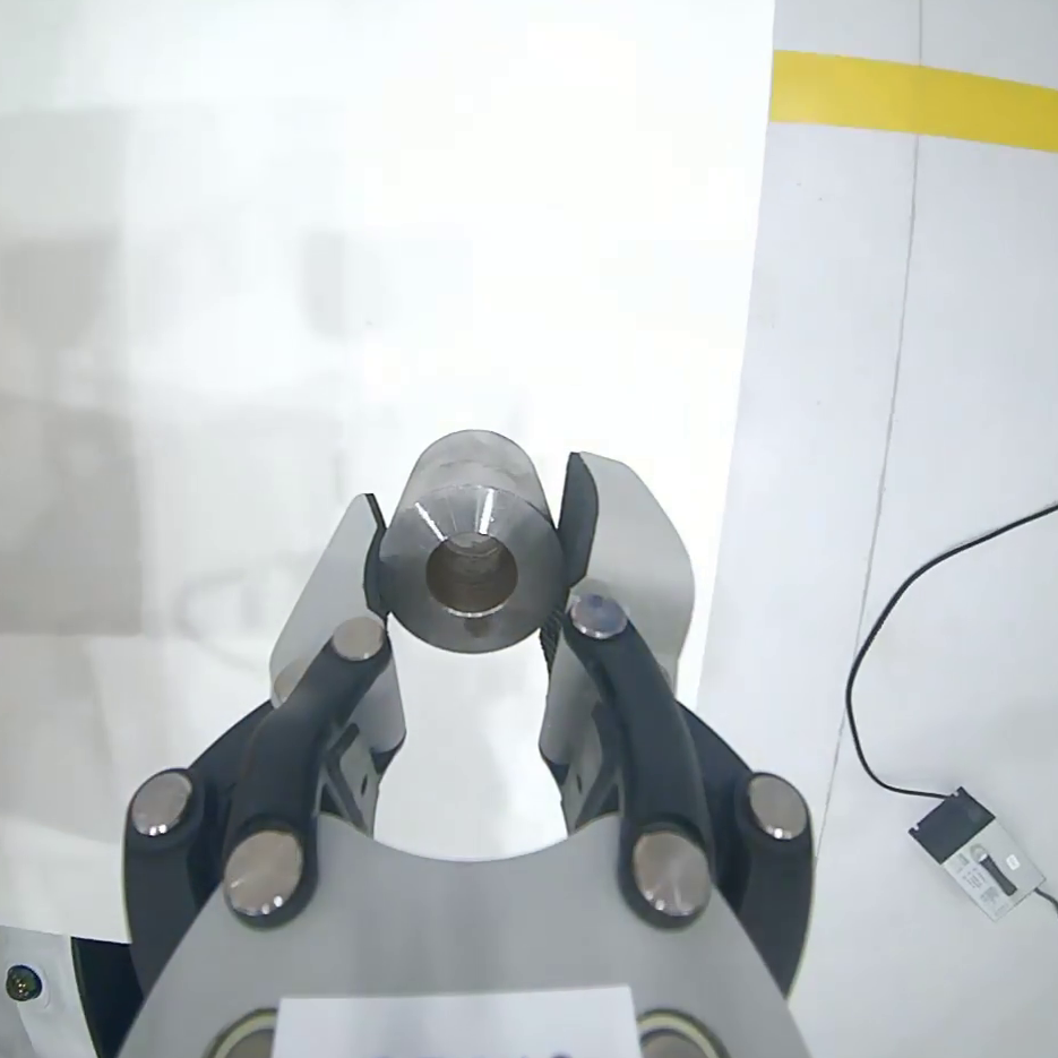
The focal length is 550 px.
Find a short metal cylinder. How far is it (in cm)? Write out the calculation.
Location: (471, 560)
Edge pixels: (381, 546), (557, 537)
Size in pixels = sqrt((557 - 381)^2 + (546 - 537)^2) = 176 px
Physical size: about 3.3 cm
Distance from the camera = focal length * physical size / size in pixels = 550 * 3.3 / 176 = 10.3 cm
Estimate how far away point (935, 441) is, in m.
0.844
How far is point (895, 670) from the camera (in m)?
0.895
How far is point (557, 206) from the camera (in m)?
0.225
